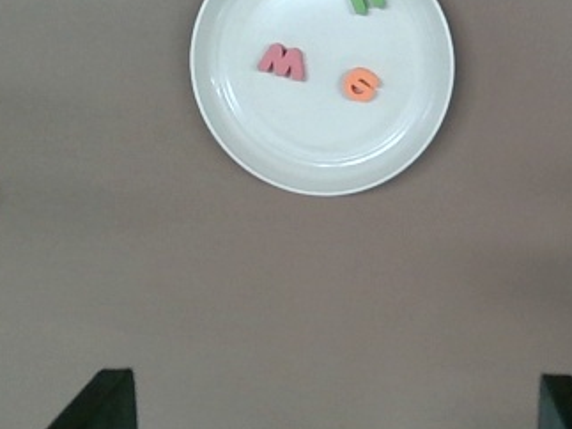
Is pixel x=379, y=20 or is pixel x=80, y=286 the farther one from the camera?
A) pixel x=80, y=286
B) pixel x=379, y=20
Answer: A
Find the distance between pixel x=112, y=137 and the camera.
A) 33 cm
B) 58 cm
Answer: B
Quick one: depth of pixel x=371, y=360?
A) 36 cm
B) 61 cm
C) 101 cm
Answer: B
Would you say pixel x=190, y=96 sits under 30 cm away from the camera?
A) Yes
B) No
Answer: B
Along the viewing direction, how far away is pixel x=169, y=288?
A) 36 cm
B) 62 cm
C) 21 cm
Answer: B
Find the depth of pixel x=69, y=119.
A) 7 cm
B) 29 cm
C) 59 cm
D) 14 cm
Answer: C
